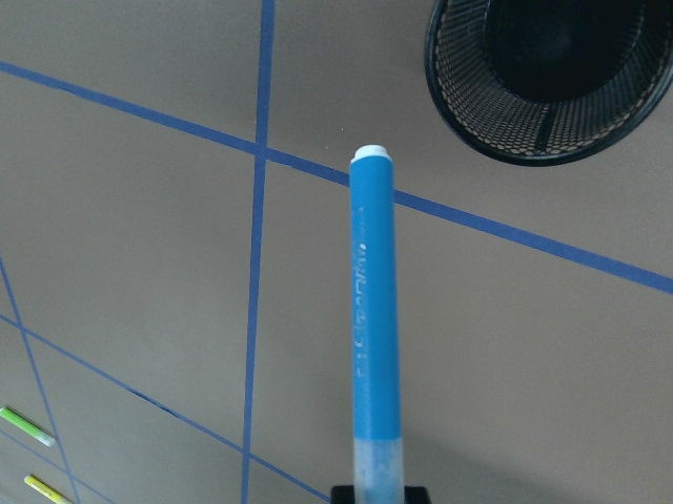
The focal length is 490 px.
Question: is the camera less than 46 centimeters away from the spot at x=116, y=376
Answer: no

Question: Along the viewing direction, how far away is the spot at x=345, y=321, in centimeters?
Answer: The depth is 42.5 centimeters.

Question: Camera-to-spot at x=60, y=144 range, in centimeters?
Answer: Close to 47.9 centimeters.

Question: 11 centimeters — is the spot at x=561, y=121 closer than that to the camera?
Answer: no

